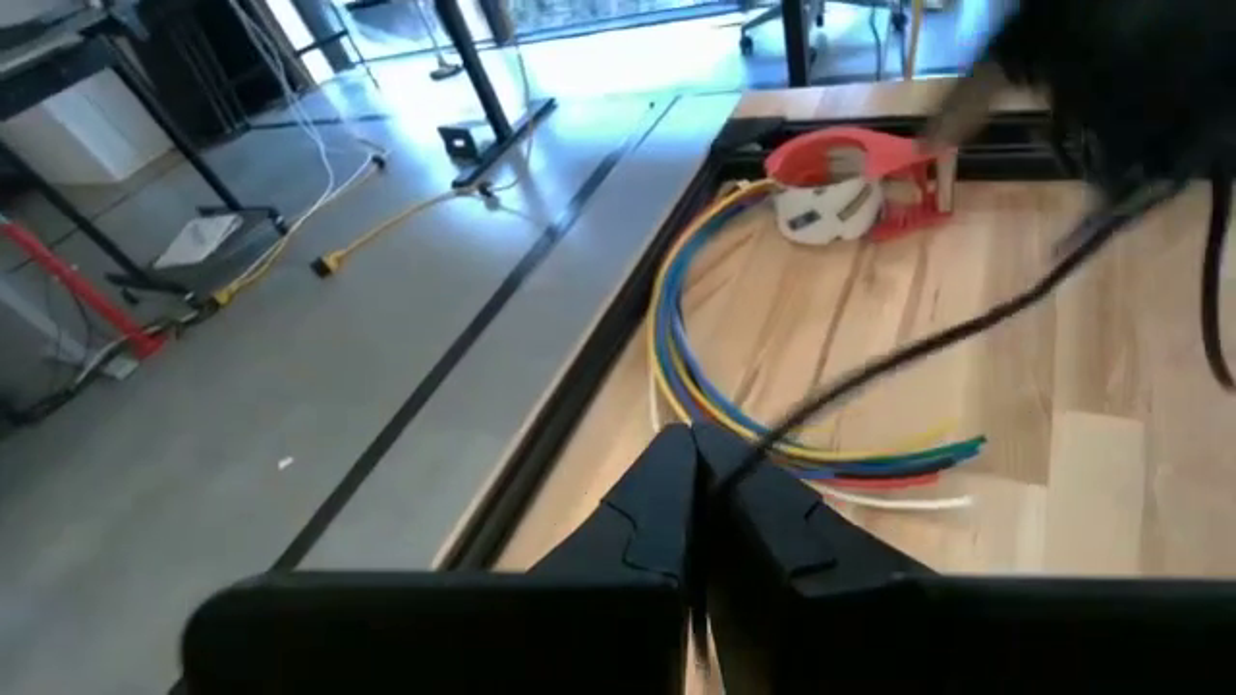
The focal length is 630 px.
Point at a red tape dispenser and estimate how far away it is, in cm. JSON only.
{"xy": [864, 184], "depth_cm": 45.0}
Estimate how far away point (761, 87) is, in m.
2.58
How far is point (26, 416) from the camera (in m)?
2.32
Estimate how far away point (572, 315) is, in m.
1.86
